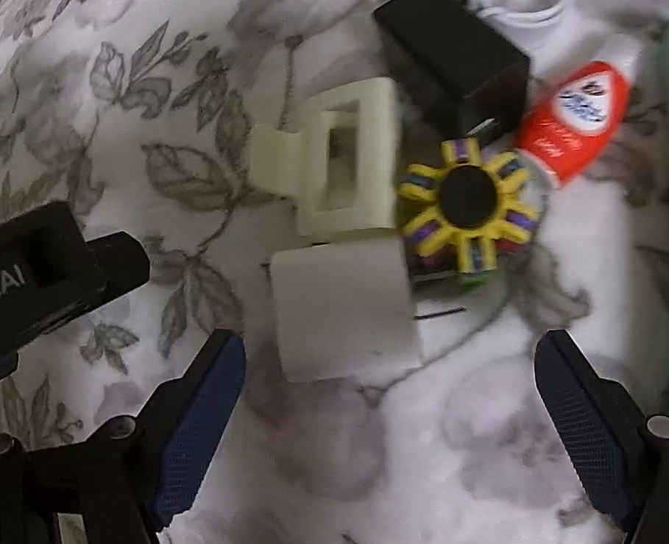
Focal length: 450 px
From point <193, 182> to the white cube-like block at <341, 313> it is 95 millimeters.
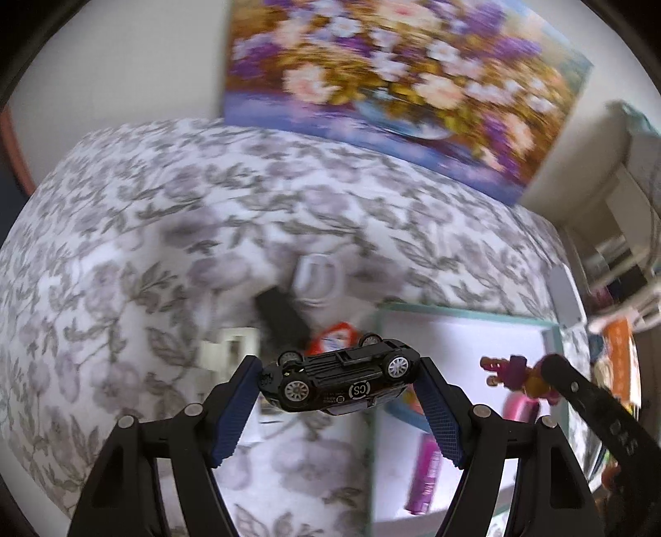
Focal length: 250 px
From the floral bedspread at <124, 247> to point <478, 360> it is 435 millimeters.
